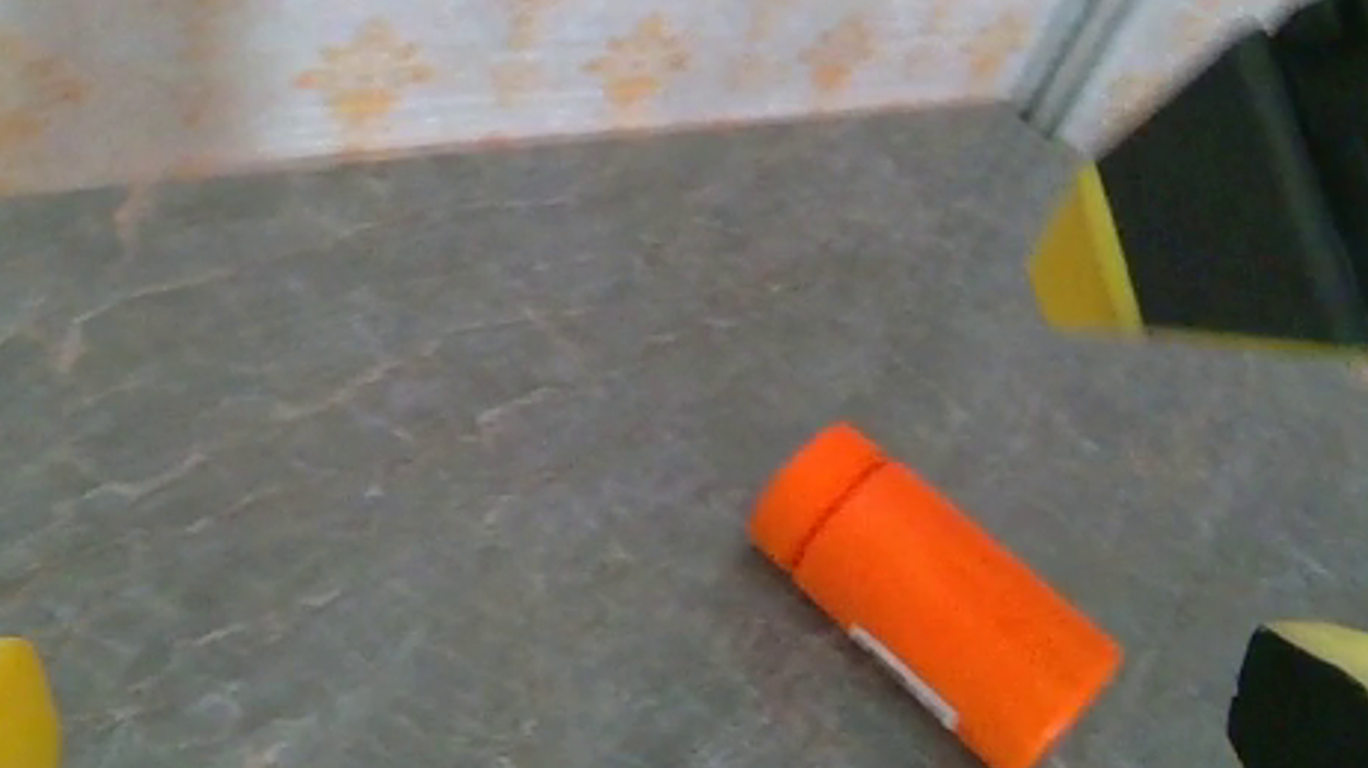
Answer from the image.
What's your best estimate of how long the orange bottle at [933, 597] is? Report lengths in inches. 4.3 inches
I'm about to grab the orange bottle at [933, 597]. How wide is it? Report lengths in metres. 0.049 metres
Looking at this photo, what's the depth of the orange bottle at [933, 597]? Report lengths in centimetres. 34.7 centimetres
